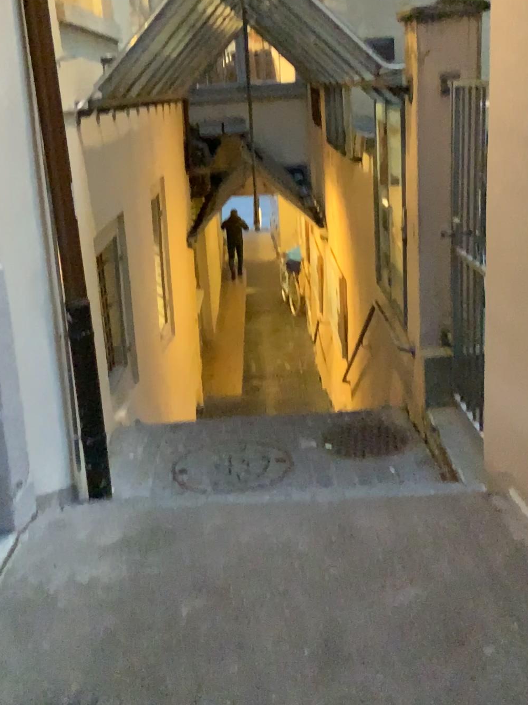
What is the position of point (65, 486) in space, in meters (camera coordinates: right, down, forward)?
(-0.84, 0.56, 3.59)

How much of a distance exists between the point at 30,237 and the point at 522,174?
77.8 inches

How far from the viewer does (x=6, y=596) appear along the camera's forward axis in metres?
2.49

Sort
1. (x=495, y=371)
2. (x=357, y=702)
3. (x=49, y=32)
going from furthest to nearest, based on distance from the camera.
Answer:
(x=49, y=32)
(x=495, y=371)
(x=357, y=702)

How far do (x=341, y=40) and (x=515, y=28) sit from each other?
224cm

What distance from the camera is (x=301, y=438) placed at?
4818mm

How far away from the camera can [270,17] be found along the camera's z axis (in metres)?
4.50

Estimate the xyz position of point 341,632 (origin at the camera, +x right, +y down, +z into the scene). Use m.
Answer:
(0.20, 0.73, 2.23)

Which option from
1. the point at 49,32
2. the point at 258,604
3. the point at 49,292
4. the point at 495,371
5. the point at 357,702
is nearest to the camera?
the point at 357,702

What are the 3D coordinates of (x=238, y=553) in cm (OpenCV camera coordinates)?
(-8, 63, 266)

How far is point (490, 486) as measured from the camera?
3.24 m

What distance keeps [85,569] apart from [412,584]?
99 cm

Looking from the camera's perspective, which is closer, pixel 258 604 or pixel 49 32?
pixel 258 604

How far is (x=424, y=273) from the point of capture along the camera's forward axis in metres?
4.60

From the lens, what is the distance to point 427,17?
13.4 feet

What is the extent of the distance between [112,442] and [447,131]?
2492mm

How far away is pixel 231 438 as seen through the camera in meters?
4.89

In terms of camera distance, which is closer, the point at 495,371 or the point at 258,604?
the point at 258,604

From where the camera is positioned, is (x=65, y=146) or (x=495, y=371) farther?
(x=65, y=146)

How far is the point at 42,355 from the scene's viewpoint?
3.57 metres

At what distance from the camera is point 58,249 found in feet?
12.0

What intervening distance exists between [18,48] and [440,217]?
7.43ft

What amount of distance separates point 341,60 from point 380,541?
2.98 m
